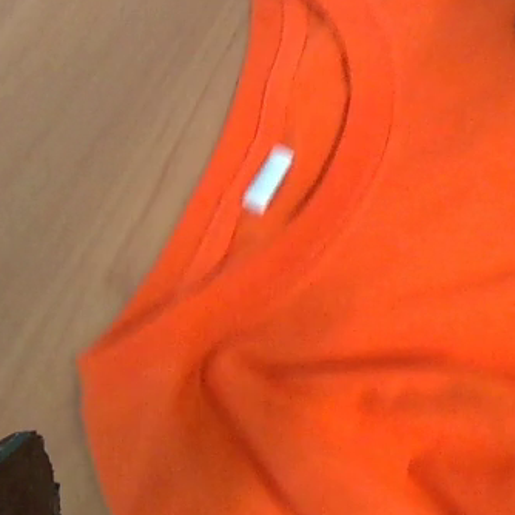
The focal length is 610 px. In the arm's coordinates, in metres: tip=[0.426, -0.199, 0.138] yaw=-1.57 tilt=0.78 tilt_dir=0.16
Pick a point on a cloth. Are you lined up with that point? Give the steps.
Cloth: at (370, 393)
Spot straight below the gripper: (394, 465)
Offset right in the image: about -0.008 m
Offset up in the image: about 0.024 m
Image right, in the arm's axes = (cos(yaw), sin(yaw)) = (cos(-1.57), sin(-1.57)) = (0.001, -1.000)
Image up, in the arm's axes = (-sin(yaw), cos(yaw)) = (1.000, 0.001)
Move = offset right * image right + offset up * image up = -0.008 * (0.001, -1.000) + 0.024 * (1.000, 0.001) = (0.024, 0.008) m
New position = tip + move = (0.426, -0.199) + (0.024, 0.008) = (0.450, -0.191) m
Distance to move = sqrt(0.024^2 + 0.008^2) = 0.025 m
Lined up (within 0.02 m)? 0.025 >= 0.02, so no
